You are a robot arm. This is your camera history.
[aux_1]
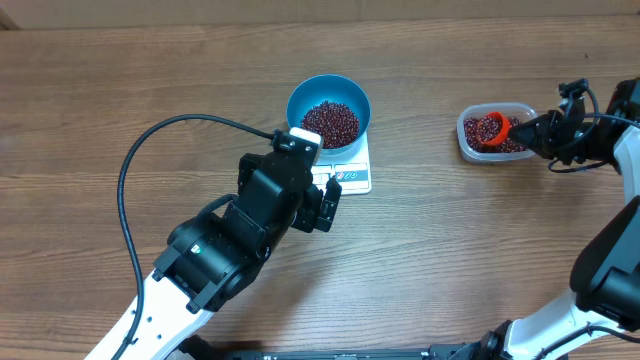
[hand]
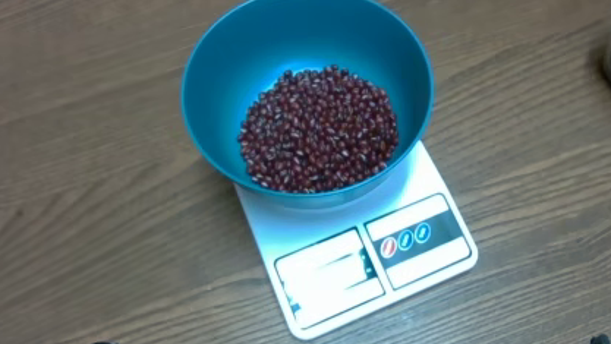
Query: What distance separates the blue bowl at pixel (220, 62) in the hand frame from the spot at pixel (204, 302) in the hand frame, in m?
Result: 0.179 m
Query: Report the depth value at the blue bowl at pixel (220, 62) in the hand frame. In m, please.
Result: 0.360 m
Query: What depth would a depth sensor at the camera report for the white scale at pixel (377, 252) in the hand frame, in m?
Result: 0.350 m
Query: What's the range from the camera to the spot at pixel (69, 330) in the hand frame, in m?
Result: 0.365 m
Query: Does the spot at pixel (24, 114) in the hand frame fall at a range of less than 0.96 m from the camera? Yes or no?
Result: yes
